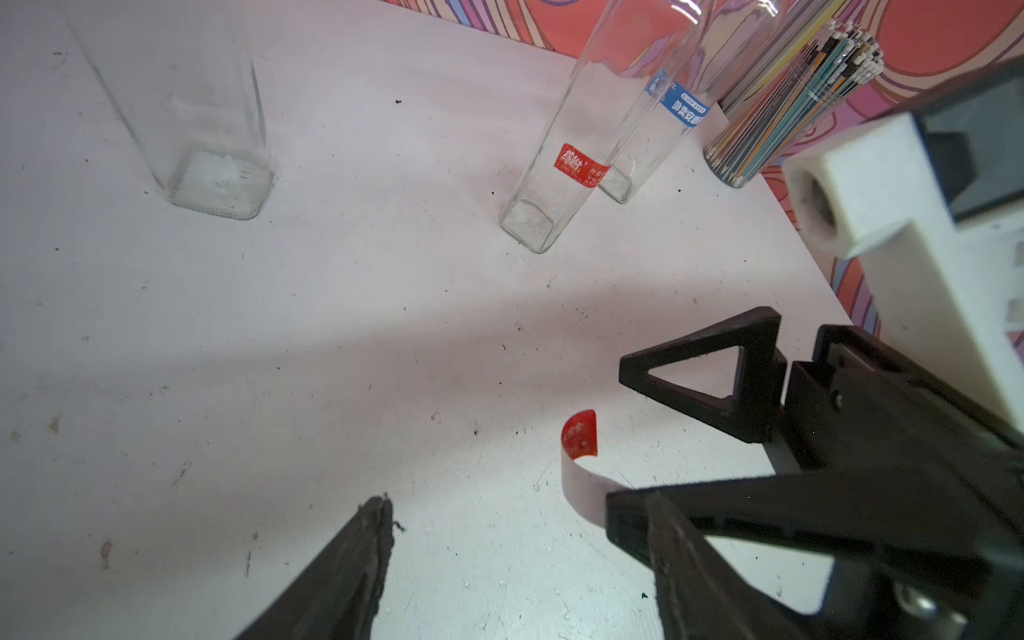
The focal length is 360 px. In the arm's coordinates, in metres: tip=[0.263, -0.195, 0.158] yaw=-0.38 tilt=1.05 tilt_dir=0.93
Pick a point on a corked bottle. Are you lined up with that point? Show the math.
Corked bottle: at (542, 182)
Where the gripper would land, going straight down: (414, 528)
Offset right in the picture ~ 0.056 m
Offset up in the picture ~ 0.219 m
Picture right, in the arm's axes = (cos(yaw), sin(yaw)) = (cos(-0.38), sin(-0.38)) = (0.929, -0.371)
Picture up, in the arm's axes = (-sin(yaw), cos(yaw)) = (0.371, 0.929)
Move = offset right * picture right + offset up * picture up = 0.056 * (0.929, -0.371) + 0.219 * (0.371, 0.929) = (0.133, 0.183) m
New position = tip + move = (0.263, -0.195) + (0.133, 0.183) = (0.396, -0.012) m
Distance to move = sqrt(0.133**2 + 0.183**2) = 0.226 m
Lined up (within 0.02 m)? 0.226 >= 0.02, so no
